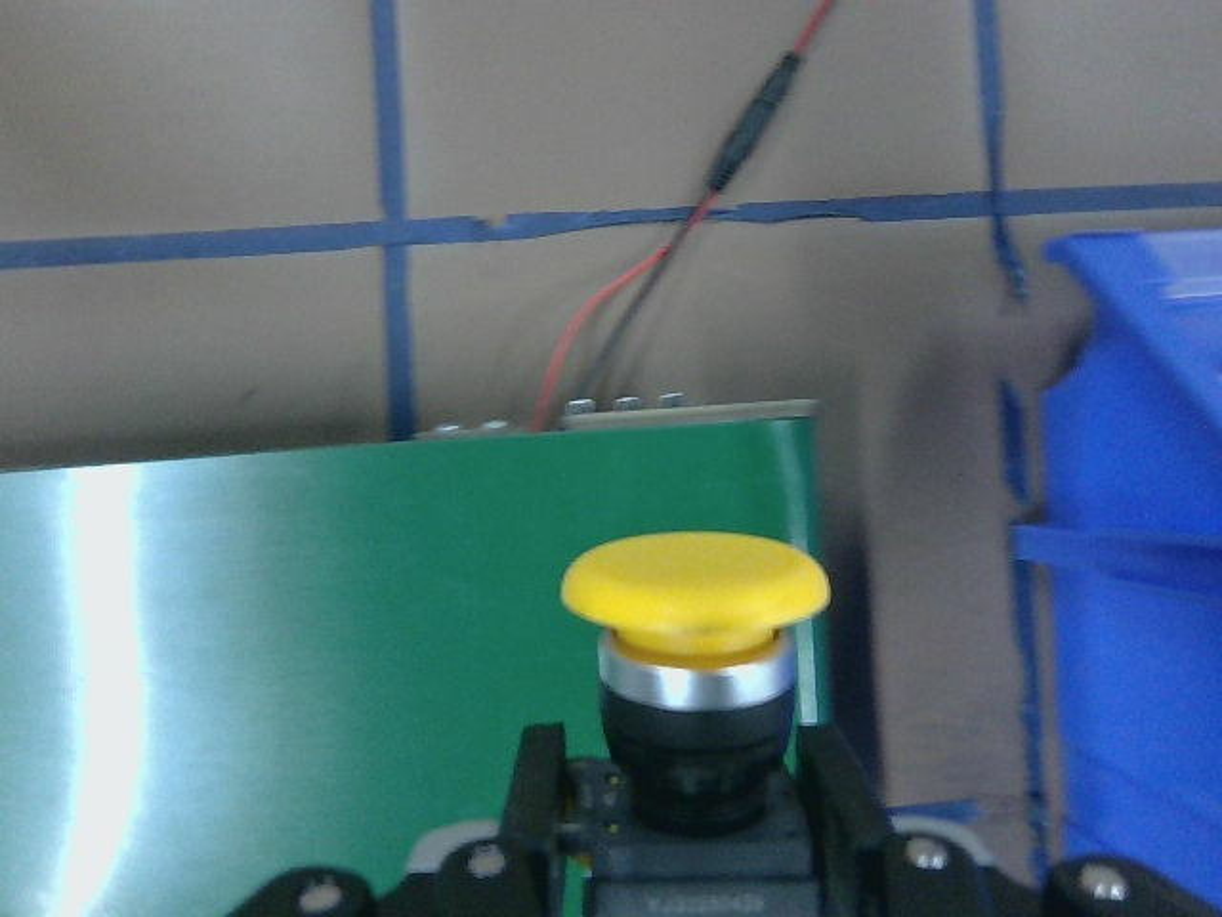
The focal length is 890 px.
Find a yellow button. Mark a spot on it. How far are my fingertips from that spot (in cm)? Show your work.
Where the fingertips would meet: pixel (680, 778), depth ≈ 16.0 cm
Yellow button: pixel (676, 593), depth ≈ 13.8 cm
Ahead = object depth - fingertip depth = 13.8 - 16.0 = -2.2 cm
Right of the fingertips ≈ -0.2 cm
Down from the fingertips ≈ -3.7 cm
Straight-line distance = sqrt(ahead^2 + right^2 + down^2) = sqrt((-2.2)^2 + (-0.2)^2 + (-3.7)^2) = 4.3 cm
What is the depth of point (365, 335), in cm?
33.5
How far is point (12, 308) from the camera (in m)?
0.33
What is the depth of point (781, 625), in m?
0.14
